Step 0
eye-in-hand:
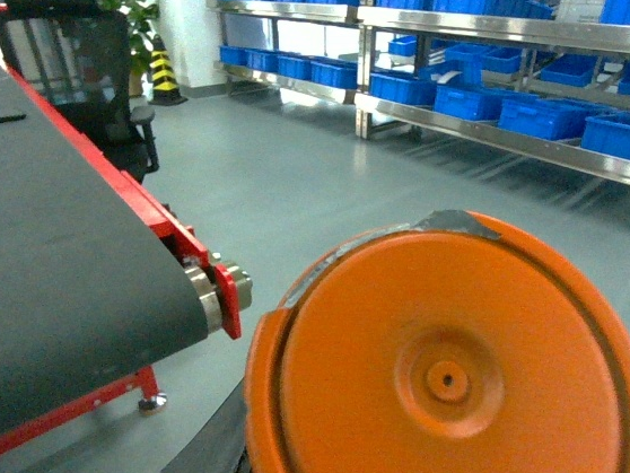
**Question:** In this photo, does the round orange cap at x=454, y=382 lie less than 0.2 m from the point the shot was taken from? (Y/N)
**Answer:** Y.

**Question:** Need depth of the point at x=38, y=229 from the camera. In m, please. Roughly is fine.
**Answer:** Depth: 0.61 m.

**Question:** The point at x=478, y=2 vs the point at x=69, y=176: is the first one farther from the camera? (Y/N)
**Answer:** Y.

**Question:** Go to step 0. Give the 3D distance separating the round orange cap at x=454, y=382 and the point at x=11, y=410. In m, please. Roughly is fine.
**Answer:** Estimated: 0.47 m.

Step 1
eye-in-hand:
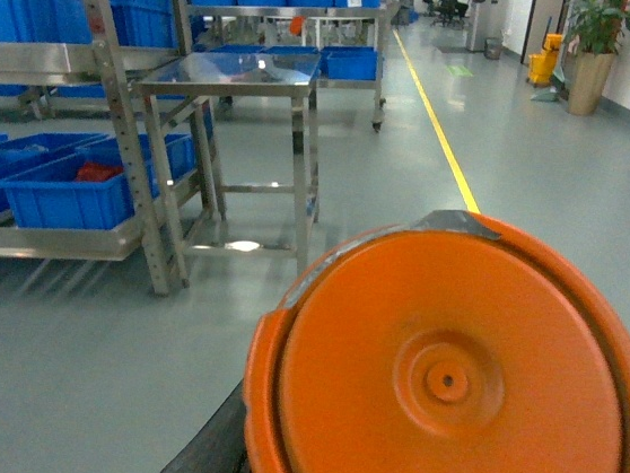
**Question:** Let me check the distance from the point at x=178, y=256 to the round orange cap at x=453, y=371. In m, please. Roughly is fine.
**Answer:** It comes to 1.76 m.

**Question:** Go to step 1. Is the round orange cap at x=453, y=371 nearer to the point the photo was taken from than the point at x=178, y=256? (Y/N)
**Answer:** Y.

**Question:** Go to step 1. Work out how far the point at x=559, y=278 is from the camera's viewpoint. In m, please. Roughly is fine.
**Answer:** About 0.07 m from the camera.

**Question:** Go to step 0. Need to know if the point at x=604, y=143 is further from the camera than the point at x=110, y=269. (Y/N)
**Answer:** Y.

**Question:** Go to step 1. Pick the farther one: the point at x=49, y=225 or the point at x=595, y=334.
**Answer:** The point at x=49, y=225 lies farther out.

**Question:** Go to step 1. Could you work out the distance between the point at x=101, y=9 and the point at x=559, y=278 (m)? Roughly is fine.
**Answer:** My estimate is 1.46 m.

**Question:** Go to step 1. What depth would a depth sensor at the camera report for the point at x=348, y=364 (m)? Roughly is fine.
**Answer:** It's roughly 0.08 m from the lens.

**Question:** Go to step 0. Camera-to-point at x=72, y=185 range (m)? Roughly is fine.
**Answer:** Depth: 0.73 m.

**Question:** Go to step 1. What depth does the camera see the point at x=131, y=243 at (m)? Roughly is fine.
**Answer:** 1.56 m, roughly.

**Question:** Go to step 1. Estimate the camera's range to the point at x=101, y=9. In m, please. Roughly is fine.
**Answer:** The depth is 1.25 m.

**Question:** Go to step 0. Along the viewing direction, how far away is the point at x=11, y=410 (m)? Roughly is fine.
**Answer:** Somewhere near 0.41 m.

